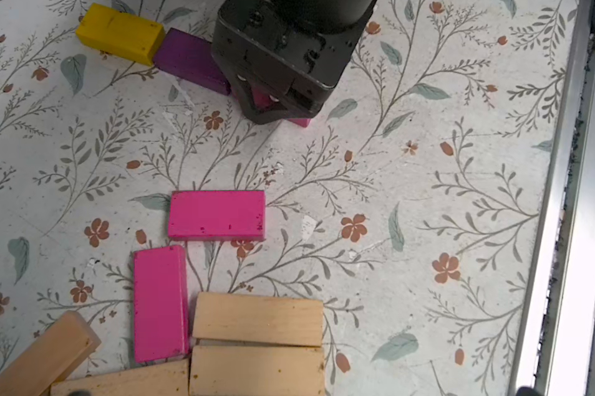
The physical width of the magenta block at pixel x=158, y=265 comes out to 1.2in.
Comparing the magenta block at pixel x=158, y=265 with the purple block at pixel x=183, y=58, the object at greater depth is the purple block.
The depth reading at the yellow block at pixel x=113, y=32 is 12.2in.
